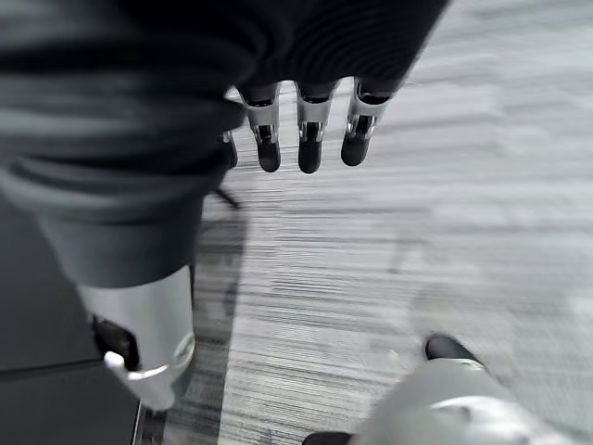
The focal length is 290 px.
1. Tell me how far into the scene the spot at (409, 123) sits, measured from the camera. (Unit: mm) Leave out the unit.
652
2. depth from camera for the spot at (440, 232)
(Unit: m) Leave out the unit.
0.564
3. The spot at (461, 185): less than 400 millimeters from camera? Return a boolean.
false
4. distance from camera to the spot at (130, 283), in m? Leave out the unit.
0.060
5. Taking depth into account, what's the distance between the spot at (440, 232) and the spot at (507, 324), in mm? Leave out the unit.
187
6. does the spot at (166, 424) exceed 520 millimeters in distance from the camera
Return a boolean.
true
